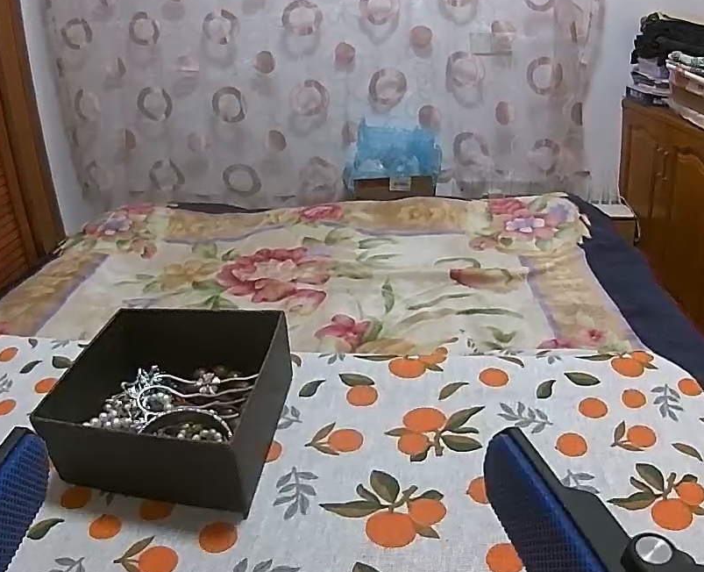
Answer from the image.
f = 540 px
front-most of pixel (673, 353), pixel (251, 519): Pixel (251, 519)
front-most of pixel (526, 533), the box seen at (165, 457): Pixel (526, 533)
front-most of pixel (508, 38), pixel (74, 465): Pixel (74, 465)
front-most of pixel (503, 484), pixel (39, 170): Pixel (503, 484)
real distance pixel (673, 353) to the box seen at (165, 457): 88 centimeters
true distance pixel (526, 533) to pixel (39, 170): 243 centimeters
